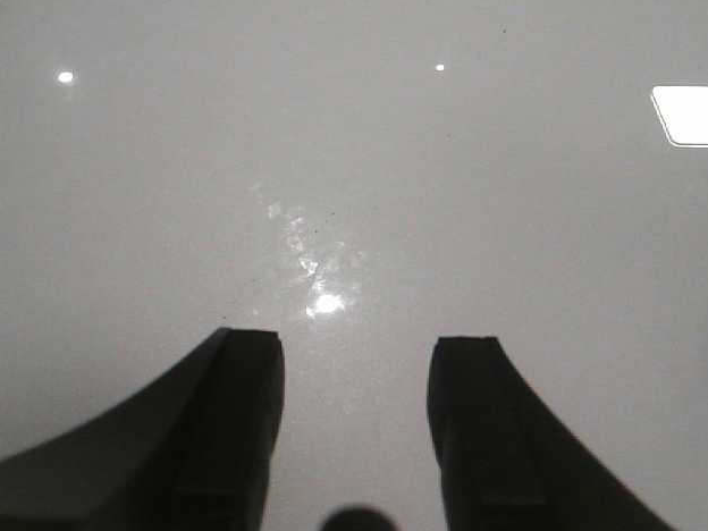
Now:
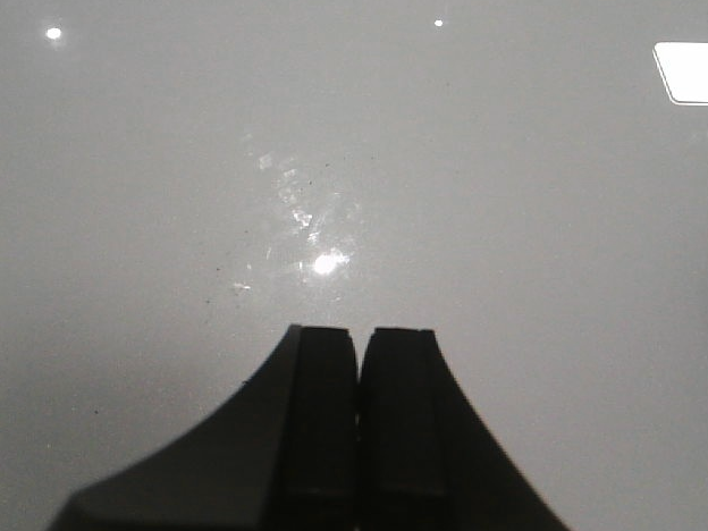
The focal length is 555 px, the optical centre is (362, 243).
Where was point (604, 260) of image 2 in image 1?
[605, 309]
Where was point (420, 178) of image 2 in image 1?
[423, 227]
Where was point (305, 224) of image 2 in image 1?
[311, 271]
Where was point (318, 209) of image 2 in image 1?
[323, 257]
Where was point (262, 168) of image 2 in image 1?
[271, 216]
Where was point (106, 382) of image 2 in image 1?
hidden
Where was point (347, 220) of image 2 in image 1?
[353, 268]
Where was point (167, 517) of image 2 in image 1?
on the gripper
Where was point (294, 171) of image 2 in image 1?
[301, 220]
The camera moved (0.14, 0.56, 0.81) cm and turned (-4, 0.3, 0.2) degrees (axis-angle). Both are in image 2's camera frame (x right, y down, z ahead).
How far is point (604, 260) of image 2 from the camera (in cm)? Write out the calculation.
Match in image 1: (605, 309)
Lens distortion: small
With the camera's turn undone = (605, 309) rotated by (4, -0.3, -0.2) degrees = (600, 269)
Disparity in y = 269 - 260 = 9 px, too small to triangulate
Depth: about 32.6 cm
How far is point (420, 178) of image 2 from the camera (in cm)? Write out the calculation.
Match in image 1: (423, 227)
Lens distortion: small
With the camera's turn undone = (423, 227) rotated by (4, -0.3, -0.2) degrees = (420, 188)
Disparity in y = 188 - 178 = 10 px
Pixels from centre = 188 - 243 = -55 px
Depth = (focal length * move down - pixels from centre * move ahead) / disparity = (555 * 0.56 - (-55) * 0.81) / 10 = (310.8 - (-44.55)) / 10 = 355.35 / 10 = 35.5 cm
